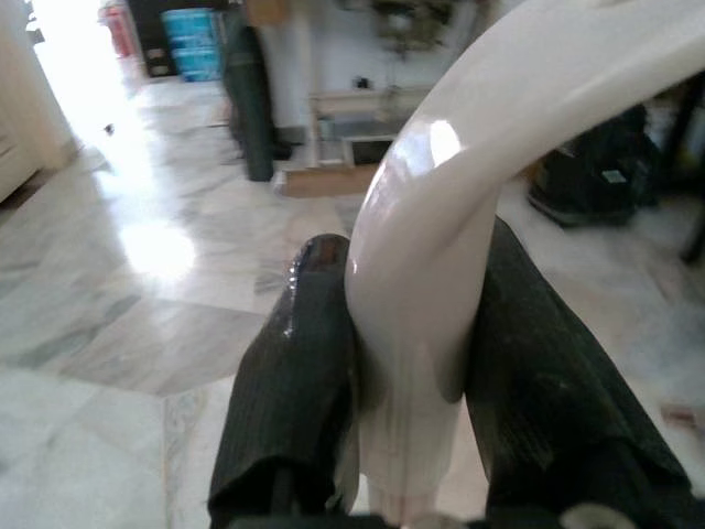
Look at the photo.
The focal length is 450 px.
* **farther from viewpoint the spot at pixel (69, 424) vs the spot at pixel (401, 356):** The spot at pixel (69, 424).
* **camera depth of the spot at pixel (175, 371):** 102 centimetres.
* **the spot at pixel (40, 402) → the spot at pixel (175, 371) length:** 28 centimetres.
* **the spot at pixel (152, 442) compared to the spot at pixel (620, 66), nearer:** The spot at pixel (620, 66).
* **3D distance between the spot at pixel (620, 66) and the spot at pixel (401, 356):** 6 centimetres.
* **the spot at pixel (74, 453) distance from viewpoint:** 87 centimetres.
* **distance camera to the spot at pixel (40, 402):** 97 centimetres.
